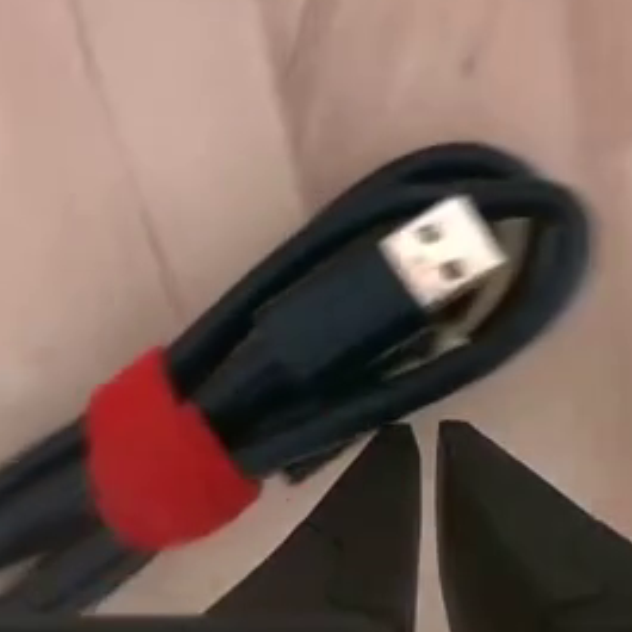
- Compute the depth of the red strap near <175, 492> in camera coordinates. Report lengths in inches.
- 4.4 inches.
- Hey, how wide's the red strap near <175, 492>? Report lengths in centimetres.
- 2.0 centimetres.
